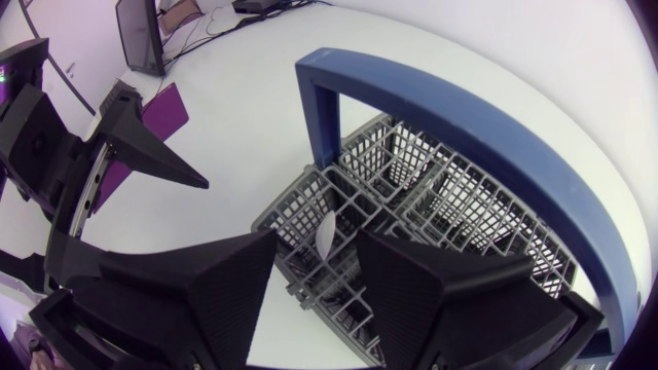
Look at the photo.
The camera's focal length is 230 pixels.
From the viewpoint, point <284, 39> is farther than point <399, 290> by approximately 0.46 metres.
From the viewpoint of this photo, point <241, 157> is 0.34 metres away.
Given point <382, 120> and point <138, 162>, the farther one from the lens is point <382, 120>.
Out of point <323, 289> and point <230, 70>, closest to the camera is point <323, 289>.
